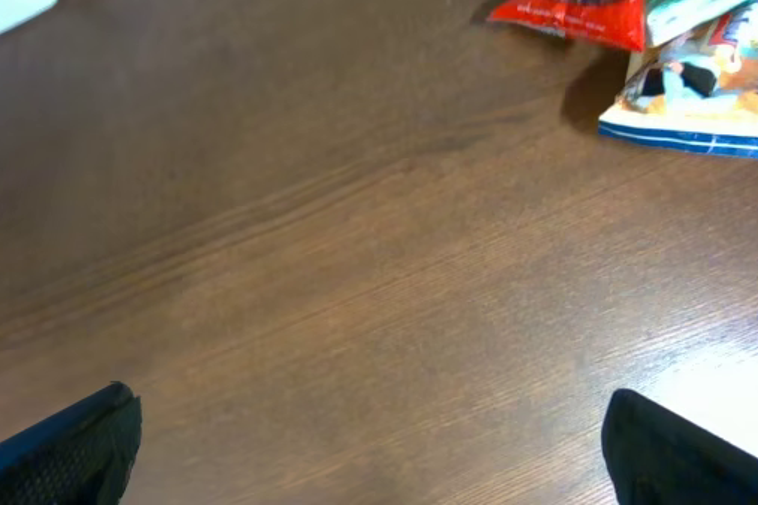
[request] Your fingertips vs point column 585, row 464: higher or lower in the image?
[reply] higher
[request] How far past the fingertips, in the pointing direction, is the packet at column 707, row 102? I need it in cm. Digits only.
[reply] 23.9
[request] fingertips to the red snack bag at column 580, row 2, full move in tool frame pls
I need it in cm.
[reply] right by 14.2, up by 7.9 and forward by 29.5
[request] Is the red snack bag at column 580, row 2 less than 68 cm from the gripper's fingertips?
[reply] yes
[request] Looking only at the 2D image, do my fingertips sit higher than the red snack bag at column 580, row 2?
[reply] no
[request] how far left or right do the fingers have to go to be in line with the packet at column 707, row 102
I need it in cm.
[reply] right by 21.1
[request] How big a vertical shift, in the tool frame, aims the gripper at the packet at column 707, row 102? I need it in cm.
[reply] up by 2.2
